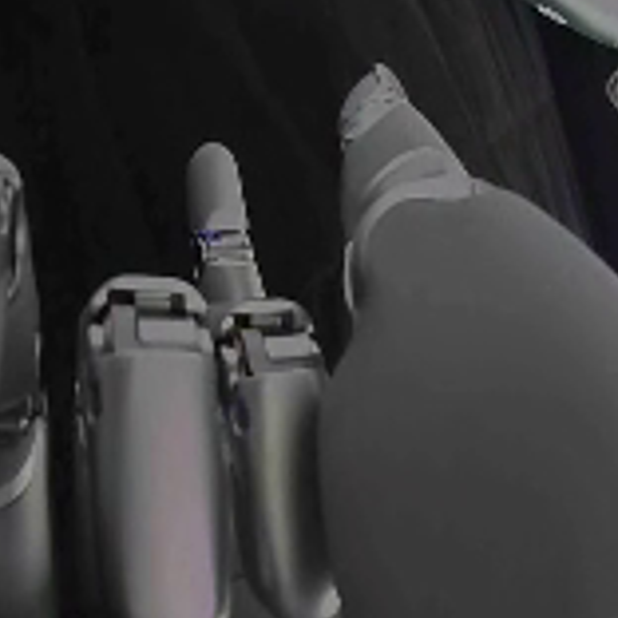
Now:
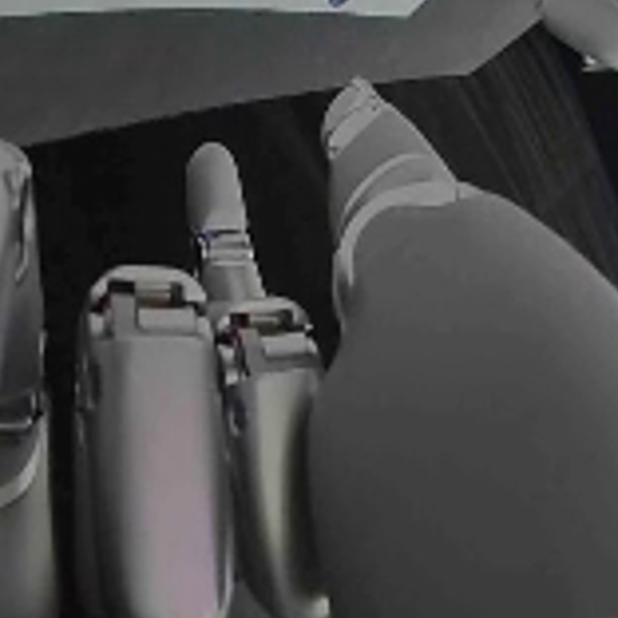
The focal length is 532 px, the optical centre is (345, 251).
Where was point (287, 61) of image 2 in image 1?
out of view
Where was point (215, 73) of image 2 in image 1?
out of view
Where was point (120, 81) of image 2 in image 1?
out of view
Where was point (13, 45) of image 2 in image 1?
out of view
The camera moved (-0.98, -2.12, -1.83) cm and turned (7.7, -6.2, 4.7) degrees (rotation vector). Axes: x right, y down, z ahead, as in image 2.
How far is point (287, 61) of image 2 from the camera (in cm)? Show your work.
Same point in image 1: out of view, so can't triangulate
Depth by eye ≈ 42.9 cm
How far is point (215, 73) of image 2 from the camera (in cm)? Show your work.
Same point in image 1: out of view, so can't triangulate
Depth by eye ≈ 37.7 cm
